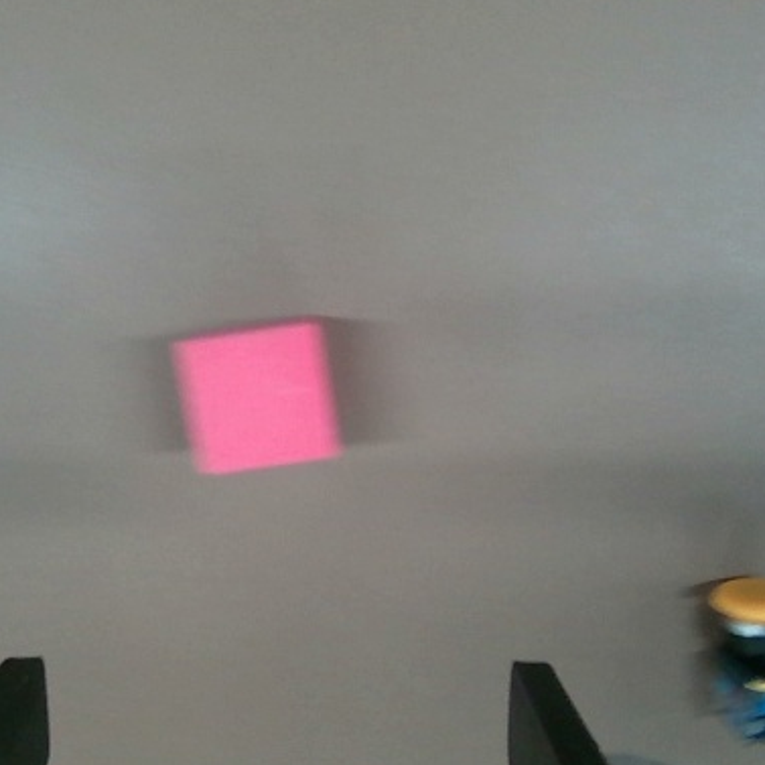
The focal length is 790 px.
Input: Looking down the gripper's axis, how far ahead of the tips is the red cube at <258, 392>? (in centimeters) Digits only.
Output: 17.7
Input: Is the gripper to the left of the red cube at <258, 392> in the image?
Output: No
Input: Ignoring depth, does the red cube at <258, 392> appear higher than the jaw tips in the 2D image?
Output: Yes
